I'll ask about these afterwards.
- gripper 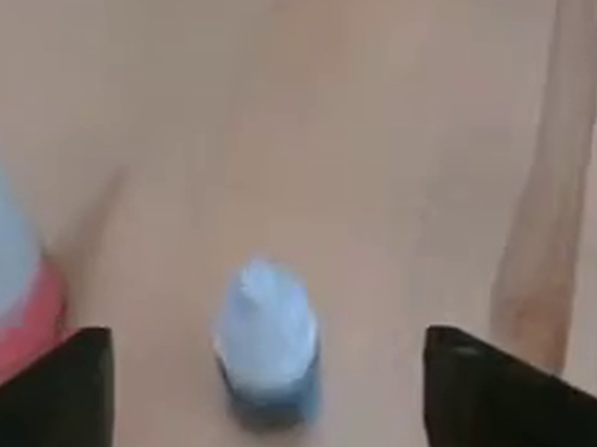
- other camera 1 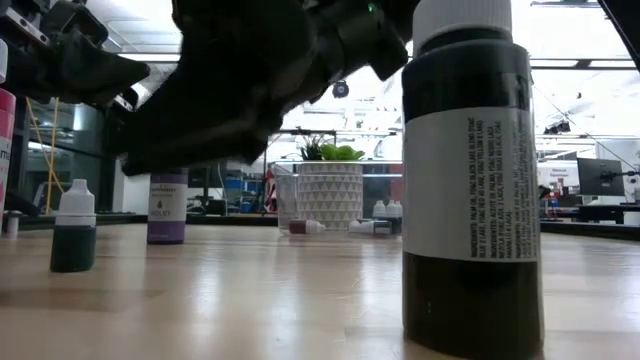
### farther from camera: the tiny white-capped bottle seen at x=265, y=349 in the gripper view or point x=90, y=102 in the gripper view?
point x=90, y=102 in the gripper view

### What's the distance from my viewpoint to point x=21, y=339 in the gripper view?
0.160 m

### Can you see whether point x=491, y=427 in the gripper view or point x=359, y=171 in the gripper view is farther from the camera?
point x=359, y=171 in the gripper view

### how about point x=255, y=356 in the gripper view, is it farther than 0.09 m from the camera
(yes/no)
yes

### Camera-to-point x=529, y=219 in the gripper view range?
0.187 m

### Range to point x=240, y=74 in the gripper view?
0.211 m

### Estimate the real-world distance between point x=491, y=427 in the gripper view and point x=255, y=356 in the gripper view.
0.054 m

